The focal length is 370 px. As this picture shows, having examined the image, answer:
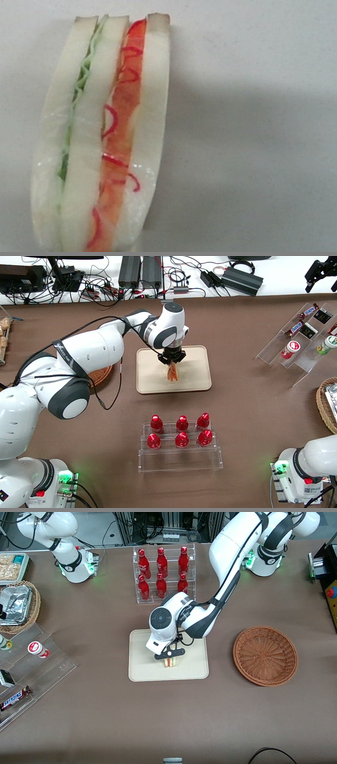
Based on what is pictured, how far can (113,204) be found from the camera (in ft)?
0.416

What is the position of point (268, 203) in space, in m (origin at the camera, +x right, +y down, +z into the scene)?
(0.059, 0.047, 0.235)

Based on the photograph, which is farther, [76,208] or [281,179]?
[281,179]

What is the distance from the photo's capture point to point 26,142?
0.213 metres

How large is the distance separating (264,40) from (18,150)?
0.153 meters

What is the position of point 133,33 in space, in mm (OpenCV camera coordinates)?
(-17, -44, 175)

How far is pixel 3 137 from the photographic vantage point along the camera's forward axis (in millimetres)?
211

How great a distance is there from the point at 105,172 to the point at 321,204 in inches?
6.21

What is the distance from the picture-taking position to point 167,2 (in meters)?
0.198

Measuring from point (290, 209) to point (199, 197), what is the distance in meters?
0.055

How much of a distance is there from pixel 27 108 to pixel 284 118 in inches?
5.77

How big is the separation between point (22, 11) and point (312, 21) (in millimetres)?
154

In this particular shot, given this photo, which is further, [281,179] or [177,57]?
[281,179]

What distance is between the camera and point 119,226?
0.125 m

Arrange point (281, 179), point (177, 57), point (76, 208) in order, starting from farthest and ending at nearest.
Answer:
point (281, 179)
point (177, 57)
point (76, 208)

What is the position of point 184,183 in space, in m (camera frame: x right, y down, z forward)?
(0.009, 0.034, 0.227)

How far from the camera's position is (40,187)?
12.8cm

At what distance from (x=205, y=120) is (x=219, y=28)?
0.051m

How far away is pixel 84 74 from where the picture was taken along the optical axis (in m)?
0.155

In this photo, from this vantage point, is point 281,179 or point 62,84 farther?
point 281,179

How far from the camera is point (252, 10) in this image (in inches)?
7.97

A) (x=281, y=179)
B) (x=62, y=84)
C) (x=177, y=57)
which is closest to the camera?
(x=62, y=84)

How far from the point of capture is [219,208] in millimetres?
234
